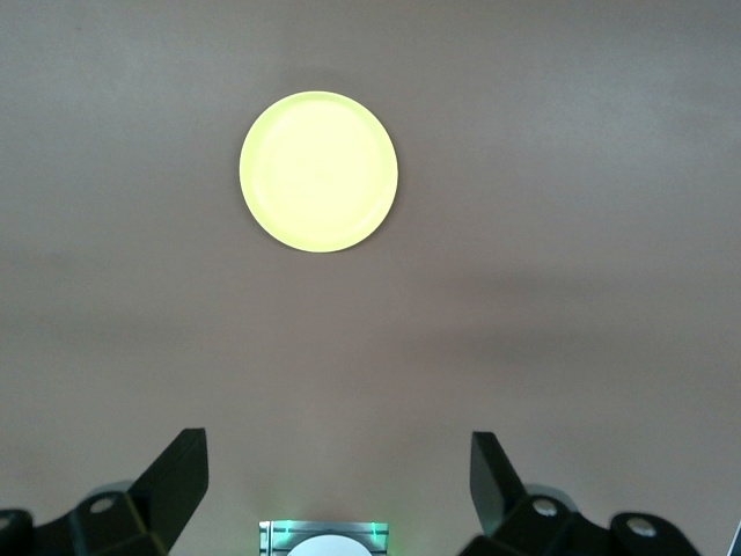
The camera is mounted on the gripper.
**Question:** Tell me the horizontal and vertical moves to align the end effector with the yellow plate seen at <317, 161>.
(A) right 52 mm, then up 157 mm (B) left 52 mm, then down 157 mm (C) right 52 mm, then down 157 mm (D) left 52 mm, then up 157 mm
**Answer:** D

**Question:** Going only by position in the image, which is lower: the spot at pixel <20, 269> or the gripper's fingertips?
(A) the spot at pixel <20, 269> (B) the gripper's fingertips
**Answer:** B

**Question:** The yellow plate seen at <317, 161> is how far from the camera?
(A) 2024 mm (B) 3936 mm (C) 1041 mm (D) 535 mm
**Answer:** D

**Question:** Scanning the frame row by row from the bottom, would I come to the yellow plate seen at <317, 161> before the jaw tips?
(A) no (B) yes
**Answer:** A

